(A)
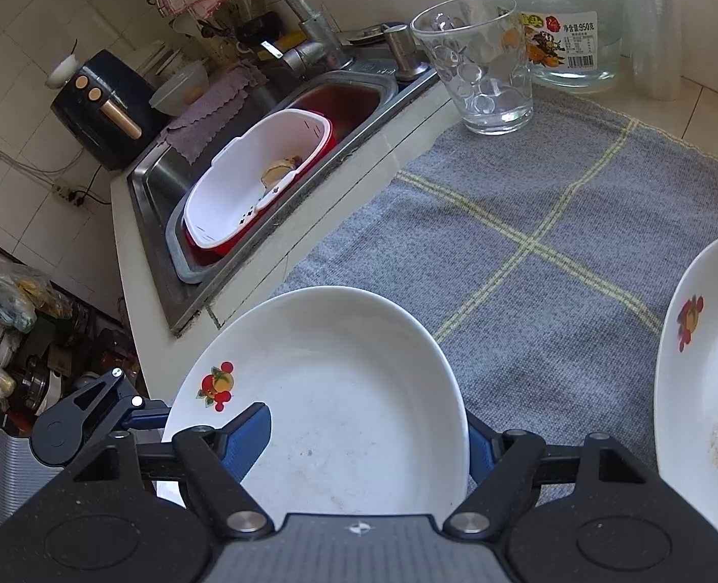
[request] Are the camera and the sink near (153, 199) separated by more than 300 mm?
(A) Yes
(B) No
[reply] A
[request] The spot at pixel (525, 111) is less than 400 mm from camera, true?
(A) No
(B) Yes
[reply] B
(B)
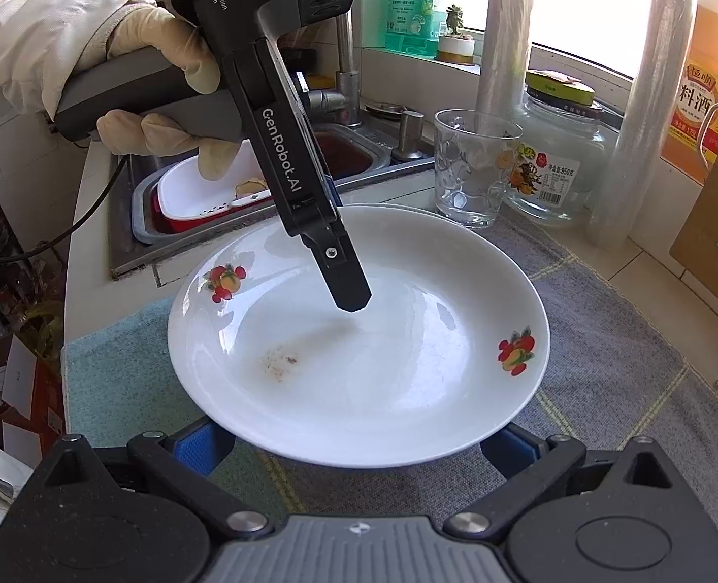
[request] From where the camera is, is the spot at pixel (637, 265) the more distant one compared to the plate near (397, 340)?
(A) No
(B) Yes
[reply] B
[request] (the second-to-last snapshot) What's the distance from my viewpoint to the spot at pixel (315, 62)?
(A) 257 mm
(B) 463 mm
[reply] B
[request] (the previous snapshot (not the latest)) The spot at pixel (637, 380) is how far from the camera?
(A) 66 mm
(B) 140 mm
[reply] B
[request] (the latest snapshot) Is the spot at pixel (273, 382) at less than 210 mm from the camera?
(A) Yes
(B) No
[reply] A
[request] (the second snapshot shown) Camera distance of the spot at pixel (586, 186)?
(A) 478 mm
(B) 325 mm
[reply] B
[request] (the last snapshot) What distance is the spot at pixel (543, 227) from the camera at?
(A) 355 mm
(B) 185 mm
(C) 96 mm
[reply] A
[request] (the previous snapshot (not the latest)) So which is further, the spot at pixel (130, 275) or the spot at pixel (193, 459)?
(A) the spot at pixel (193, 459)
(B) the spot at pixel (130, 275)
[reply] B
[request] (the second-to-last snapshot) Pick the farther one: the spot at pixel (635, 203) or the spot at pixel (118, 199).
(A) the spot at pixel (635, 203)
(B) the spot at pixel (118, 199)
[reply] B
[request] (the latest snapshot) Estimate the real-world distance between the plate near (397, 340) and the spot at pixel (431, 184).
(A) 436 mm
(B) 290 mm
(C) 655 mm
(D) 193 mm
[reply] B
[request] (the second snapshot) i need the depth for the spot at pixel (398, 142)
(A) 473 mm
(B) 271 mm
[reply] A
